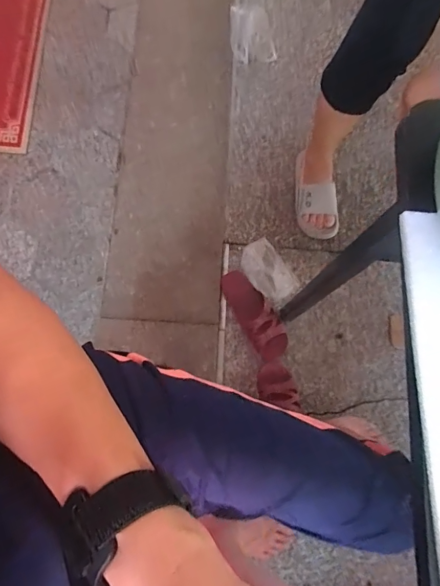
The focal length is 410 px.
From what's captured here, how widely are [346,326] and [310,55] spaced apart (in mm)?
838

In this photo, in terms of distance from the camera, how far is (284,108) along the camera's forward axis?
3.943ft

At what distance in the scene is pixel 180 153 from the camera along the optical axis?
1.123 metres

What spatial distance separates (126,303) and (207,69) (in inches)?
28.24

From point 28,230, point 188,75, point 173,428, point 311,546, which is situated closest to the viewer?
point 173,428

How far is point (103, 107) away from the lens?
112.4cm

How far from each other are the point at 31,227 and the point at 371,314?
0.910 metres

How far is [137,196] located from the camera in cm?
107.3

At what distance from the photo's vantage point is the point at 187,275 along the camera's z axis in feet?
3.354

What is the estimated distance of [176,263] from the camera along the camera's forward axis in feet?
3.371

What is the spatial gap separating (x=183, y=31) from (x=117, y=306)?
84.5 cm

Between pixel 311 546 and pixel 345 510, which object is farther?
pixel 311 546

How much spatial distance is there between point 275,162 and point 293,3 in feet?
1.906

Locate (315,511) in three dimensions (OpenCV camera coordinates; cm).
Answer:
(9.6, 22.1, 41.0)

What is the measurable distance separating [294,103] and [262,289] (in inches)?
23.36

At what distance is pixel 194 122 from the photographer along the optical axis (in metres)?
1.144

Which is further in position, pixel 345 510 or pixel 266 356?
pixel 266 356

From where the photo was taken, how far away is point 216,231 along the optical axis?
106.6cm

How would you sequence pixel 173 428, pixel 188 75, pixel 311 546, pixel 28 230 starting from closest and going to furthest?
1. pixel 173 428
2. pixel 311 546
3. pixel 28 230
4. pixel 188 75

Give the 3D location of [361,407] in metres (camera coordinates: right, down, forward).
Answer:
(0.353, 0.287, 1.015)

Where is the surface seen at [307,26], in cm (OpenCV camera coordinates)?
(27.4, -83.8, 127.8)

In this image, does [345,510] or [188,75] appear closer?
[345,510]

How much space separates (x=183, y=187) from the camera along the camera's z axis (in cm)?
109.1
